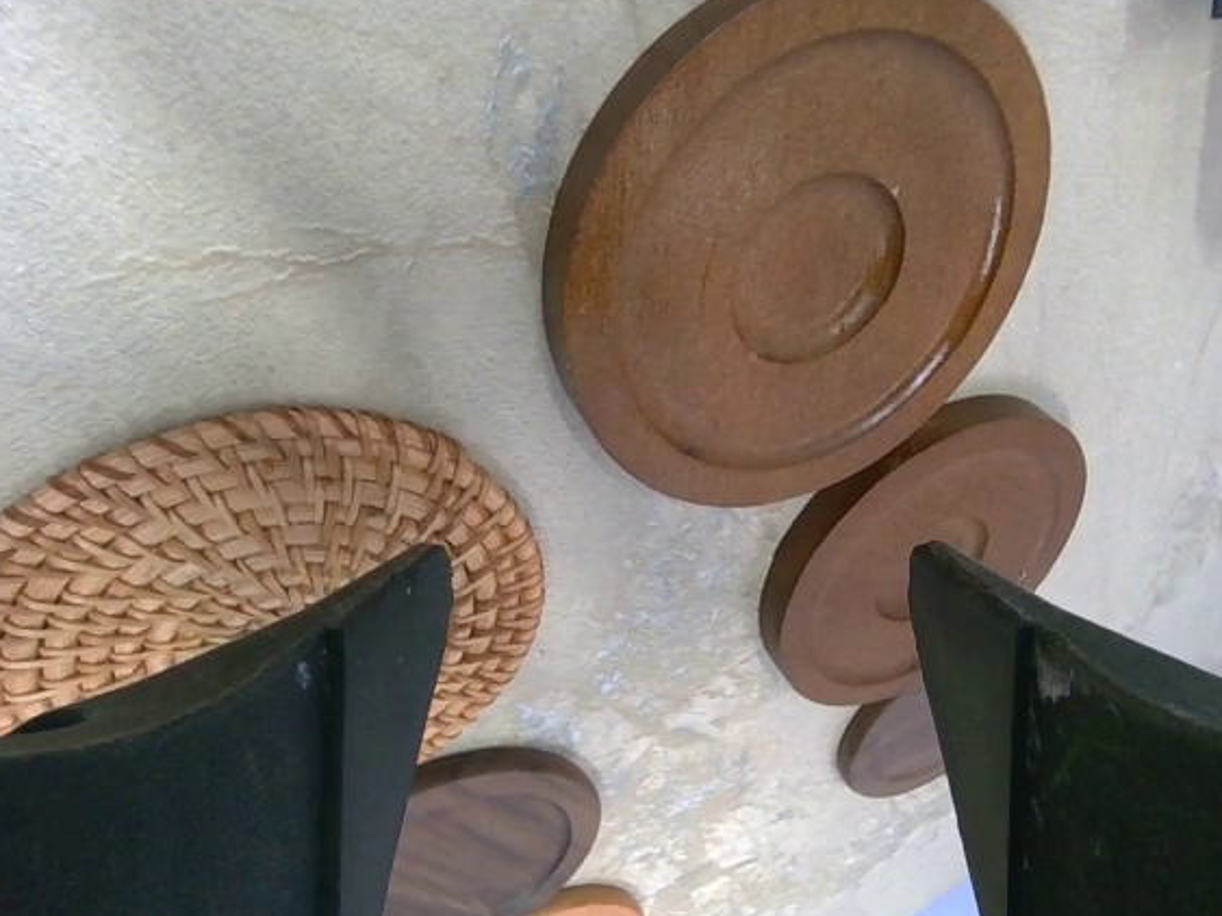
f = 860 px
the ringed wooden coaster at (799, 229) aperture needed (centimeters): 10.3
distance between the ringed wooden coaster at (799, 229) and the woven coaster at (239, 552) (centimeters): 11.9
the woven coaster at (239, 552) camera depth (centimeters): 15.2
